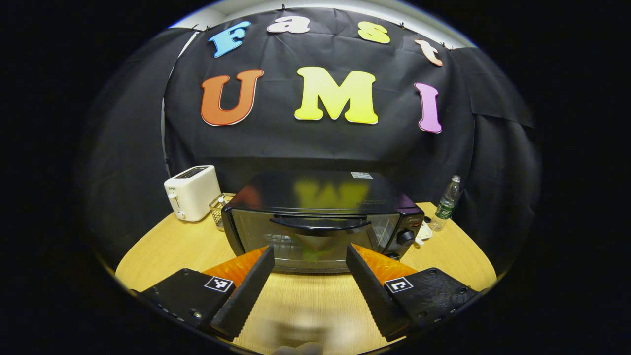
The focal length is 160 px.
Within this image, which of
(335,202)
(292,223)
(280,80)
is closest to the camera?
(292,223)

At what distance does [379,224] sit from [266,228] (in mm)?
171

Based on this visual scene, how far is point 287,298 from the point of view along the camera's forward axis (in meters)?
0.221

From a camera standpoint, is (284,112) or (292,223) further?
(284,112)

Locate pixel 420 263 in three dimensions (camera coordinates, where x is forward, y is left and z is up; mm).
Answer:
(283, -279, -243)

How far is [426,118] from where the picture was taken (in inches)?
21.37

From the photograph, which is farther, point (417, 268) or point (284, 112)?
point (284, 112)

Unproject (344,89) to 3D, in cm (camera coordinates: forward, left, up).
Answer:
(52.8, -12.5, 41.9)

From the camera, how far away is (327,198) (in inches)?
9.75

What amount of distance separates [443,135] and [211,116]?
1123mm

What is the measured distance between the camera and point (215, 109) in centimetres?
51.6

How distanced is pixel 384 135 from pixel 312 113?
315 millimetres

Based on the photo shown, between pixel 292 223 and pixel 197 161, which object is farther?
pixel 197 161

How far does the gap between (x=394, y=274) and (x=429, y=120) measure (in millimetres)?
791

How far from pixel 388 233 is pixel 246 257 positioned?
215 millimetres

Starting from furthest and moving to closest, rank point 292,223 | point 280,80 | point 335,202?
point 280,80
point 335,202
point 292,223

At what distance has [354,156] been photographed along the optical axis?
610mm

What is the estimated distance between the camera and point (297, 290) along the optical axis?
0.797 feet

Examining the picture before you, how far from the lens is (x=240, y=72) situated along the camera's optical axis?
47.2cm

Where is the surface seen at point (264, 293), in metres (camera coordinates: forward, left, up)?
(0.225, 0.097, -0.255)

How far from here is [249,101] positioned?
0.525 metres

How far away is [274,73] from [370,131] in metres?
0.492

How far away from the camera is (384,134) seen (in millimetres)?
586
